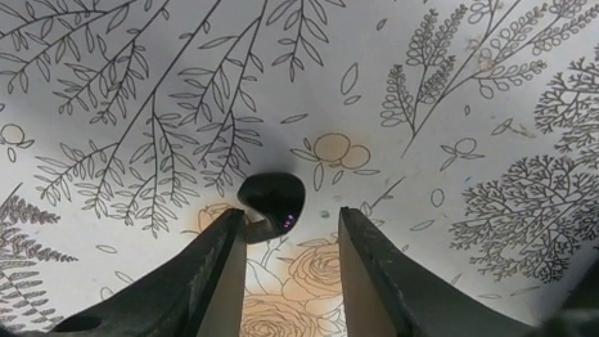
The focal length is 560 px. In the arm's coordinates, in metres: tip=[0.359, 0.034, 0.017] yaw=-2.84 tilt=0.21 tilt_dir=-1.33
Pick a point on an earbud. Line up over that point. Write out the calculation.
Earbud: pixel (271, 191)
Spot straight below the gripper: (291, 214)
Error right in the image ≈ -0.004 m
Error up in the image ≈ 0.007 m
Image right, in the arm's axes = (cos(yaw), sin(yaw)) = (cos(-2.84), sin(-2.84)) = (-0.955, -0.297)
Image up, in the arm's axes = (-sin(yaw), cos(yaw)) = (0.297, -0.955)
Move = error right × image right + error up × image up = -0.004 × (-0.955, -0.297) + 0.007 × (0.297, -0.955) = (0.006, -0.005) m
Goal = tip + move = (0.359, 0.034) + (0.006, -0.005) = (0.365, 0.029) m
Length of the move = √(0.006² + (-0.005)²) = 0.008 m
Lined up already (within 0.02 m)? 0.008 < 0.02, so yes
